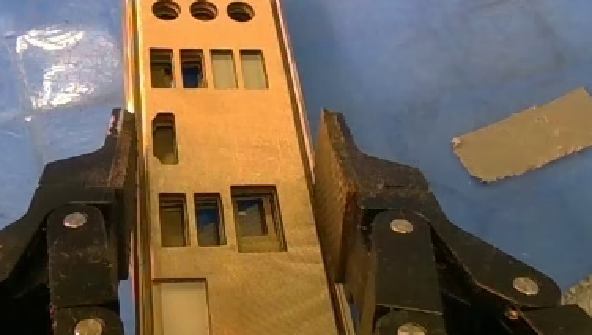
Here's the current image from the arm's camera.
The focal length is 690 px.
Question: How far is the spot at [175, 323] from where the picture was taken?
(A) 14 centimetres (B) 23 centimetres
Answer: (A) 14 centimetres

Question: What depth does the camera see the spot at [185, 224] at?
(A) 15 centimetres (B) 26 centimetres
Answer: (A) 15 centimetres

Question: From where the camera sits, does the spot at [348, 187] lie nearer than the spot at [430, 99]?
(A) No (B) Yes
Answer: (B) Yes

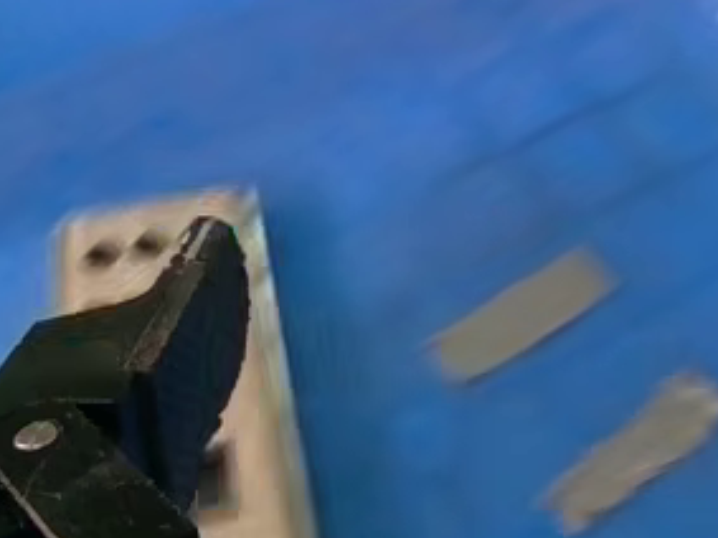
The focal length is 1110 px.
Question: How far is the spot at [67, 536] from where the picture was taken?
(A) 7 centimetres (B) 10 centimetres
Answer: (B) 10 centimetres

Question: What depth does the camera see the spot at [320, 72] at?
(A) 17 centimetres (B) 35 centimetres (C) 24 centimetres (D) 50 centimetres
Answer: (B) 35 centimetres

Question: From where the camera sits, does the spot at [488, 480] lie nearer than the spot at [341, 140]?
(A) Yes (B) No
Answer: (A) Yes

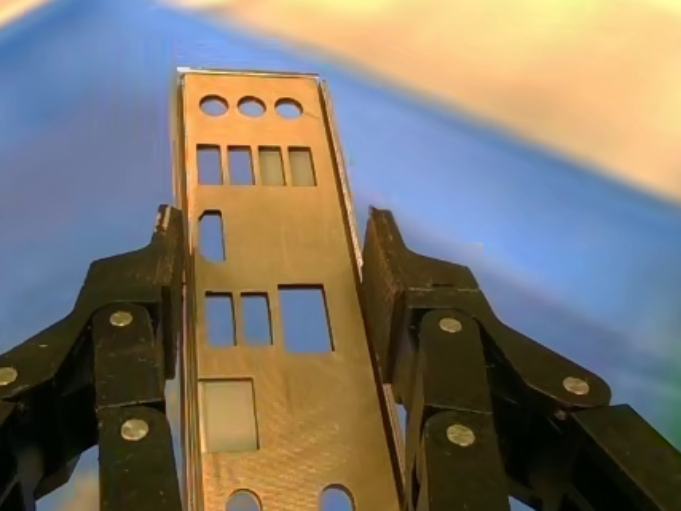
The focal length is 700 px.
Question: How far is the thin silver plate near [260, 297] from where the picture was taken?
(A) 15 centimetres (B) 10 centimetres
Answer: (A) 15 centimetres

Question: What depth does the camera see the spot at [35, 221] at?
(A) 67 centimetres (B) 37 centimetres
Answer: (B) 37 centimetres

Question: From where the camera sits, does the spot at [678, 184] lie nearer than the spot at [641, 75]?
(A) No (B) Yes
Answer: (B) Yes

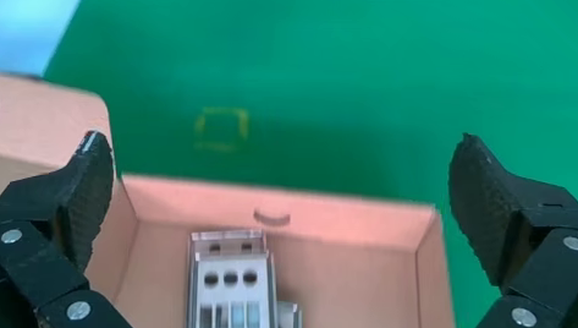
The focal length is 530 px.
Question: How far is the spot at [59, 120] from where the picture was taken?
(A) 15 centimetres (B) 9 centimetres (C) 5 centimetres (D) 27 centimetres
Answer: (D) 27 centimetres

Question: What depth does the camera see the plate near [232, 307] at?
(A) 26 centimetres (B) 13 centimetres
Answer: (A) 26 centimetres

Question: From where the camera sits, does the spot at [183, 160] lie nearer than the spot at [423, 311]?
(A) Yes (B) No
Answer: (B) No

